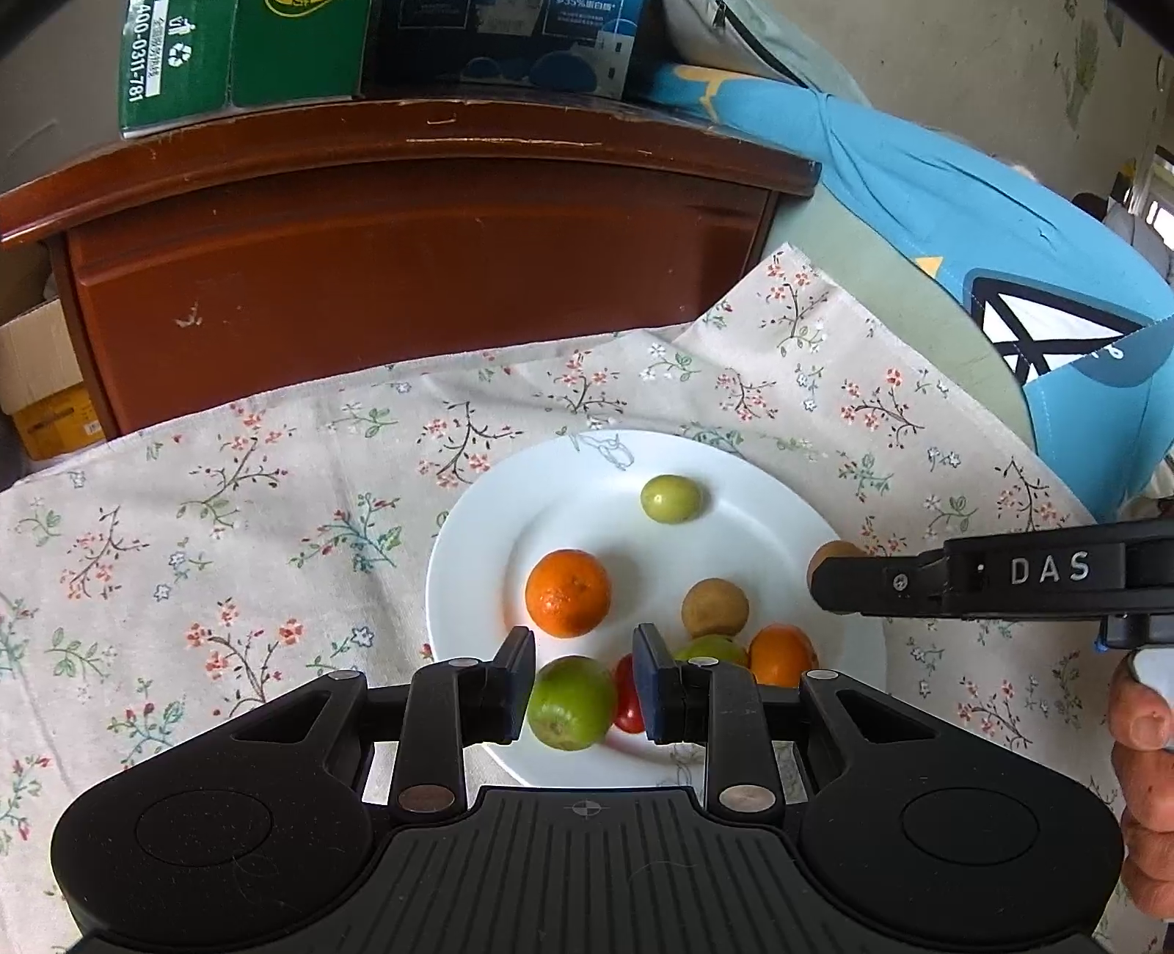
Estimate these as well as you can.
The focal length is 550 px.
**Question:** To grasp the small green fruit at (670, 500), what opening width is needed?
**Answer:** Somewhere near 2.3 centimetres.

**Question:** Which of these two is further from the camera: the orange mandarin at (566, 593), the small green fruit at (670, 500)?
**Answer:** I think the small green fruit.

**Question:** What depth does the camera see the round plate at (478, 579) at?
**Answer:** Roughly 21.3 centimetres.

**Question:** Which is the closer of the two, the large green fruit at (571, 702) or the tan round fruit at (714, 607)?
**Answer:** The large green fruit.

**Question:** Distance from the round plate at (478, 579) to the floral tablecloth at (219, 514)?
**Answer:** Approximately 13.2 centimetres.

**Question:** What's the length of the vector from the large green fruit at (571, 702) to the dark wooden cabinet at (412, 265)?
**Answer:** My estimate is 22.7 centimetres.

